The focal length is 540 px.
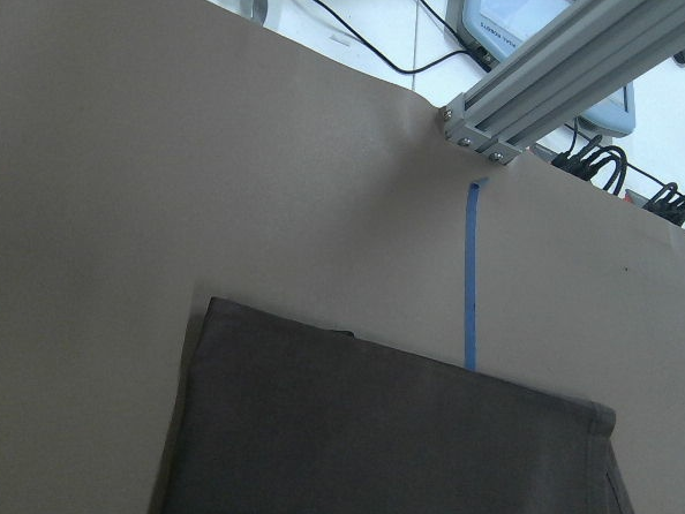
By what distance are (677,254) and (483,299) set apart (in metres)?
0.28

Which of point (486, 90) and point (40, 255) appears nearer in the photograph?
point (40, 255)

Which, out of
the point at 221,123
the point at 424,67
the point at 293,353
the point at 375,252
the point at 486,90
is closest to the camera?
the point at 293,353

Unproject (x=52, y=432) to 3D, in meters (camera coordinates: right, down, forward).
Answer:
(-0.132, 0.080, 0.241)

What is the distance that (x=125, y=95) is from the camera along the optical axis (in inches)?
12.25

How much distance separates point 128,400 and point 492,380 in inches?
9.44

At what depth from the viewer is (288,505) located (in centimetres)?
28.2

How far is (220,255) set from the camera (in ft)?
1.01

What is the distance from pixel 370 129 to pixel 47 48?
211mm

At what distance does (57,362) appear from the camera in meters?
0.25

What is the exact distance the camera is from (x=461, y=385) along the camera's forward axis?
1.187 feet

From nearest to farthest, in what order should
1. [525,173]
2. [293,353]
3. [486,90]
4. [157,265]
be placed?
[157,265] < [293,353] < [486,90] < [525,173]

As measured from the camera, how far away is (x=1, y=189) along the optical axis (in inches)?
10.36

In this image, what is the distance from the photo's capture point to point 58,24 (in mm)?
305

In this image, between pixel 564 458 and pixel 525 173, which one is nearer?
pixel 564 458

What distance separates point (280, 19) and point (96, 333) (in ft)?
1.27

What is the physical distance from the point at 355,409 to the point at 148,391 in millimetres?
119

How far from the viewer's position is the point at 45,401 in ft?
0.80

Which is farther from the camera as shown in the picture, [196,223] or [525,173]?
[525,173]

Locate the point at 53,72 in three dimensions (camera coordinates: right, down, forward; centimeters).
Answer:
(-16.0, -10.3, 29.5)

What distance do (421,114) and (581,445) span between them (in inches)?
10.91

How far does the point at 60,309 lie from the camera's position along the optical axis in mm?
259

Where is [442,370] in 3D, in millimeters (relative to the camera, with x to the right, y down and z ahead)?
(66, 76, 358)
